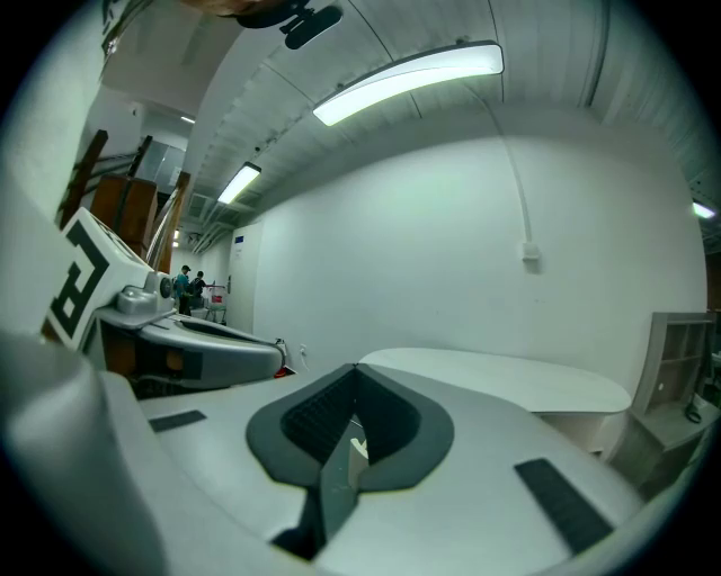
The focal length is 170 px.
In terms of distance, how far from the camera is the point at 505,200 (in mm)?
761

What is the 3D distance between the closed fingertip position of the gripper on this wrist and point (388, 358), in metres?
0.75

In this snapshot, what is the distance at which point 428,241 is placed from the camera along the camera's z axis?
1.03 m

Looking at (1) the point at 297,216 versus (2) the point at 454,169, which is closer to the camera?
(2) the point at 454,169

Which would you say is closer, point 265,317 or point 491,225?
point 491,225

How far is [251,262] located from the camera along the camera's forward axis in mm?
2445

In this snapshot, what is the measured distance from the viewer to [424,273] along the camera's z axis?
1.04m

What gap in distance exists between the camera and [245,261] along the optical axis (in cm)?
256.2

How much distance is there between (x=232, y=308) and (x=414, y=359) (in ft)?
10.64

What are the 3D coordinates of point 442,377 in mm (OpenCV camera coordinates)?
(323, 371, 582)

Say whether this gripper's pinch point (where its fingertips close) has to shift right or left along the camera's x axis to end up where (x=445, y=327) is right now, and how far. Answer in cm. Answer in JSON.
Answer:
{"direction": "right", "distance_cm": 51.7}

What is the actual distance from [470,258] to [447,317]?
375 millimetres

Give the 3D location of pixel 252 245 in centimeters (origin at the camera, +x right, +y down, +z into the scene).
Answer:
(-174.2, -61.5, 247.3)

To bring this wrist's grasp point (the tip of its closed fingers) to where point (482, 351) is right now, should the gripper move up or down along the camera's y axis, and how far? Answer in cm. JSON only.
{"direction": "down", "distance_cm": 33.3}

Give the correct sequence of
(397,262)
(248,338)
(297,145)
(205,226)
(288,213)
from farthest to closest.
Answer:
(205,226)
(288,213)
(297,145)
(397,262)
(248,338)

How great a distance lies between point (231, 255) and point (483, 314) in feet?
12.73

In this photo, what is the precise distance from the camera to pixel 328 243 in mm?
1523

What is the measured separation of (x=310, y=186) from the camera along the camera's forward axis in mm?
1779

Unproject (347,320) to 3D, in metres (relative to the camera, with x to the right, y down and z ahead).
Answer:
(-0.100, 0.295, 1.347)

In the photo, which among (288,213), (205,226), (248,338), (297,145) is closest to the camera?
(248,338)

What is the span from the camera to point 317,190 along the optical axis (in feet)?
5.55

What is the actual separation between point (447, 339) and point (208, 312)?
14.708ft

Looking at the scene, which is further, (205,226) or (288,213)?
(205,226)

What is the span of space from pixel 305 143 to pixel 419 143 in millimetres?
1220

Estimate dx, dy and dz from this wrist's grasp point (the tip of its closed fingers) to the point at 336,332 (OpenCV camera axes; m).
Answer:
(-0.195, 0.364, 1.299)

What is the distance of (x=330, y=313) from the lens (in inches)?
57.30

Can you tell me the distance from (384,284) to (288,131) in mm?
1766
